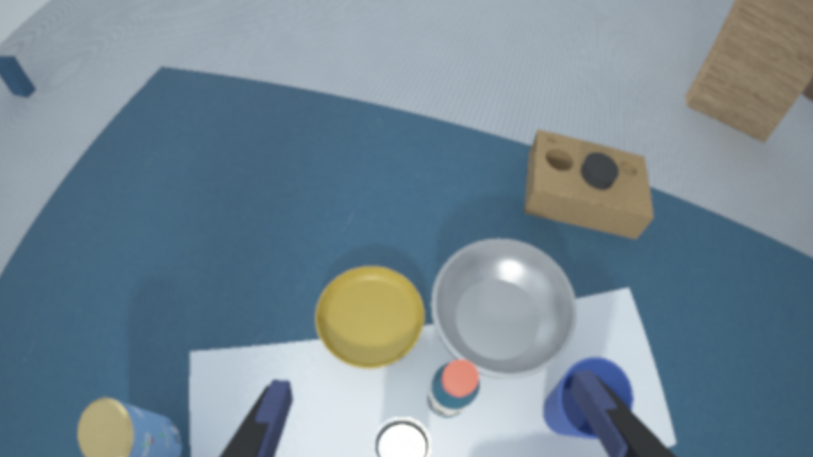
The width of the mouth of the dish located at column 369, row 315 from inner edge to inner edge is 11.8 centimeters.
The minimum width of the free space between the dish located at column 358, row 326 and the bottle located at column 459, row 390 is 4.1 centimeters.
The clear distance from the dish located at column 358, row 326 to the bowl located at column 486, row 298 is 1.3 centimeters.
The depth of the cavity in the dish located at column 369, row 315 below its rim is 1.7 centimeters.
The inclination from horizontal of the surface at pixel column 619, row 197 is 1 degree.
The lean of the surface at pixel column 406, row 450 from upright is 90 degrees.
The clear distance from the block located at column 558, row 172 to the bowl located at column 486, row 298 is 8.0 centimeters.
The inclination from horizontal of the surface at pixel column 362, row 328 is 0 degrees.
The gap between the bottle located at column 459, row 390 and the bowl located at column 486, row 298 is 0.7 centimeters.
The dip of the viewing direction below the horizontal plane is 58 degrees.
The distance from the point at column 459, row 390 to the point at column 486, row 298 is 17.7 centimeters.
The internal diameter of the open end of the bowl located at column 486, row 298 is 15.3 centimeters.
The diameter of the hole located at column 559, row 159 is 4.1 centimeters.
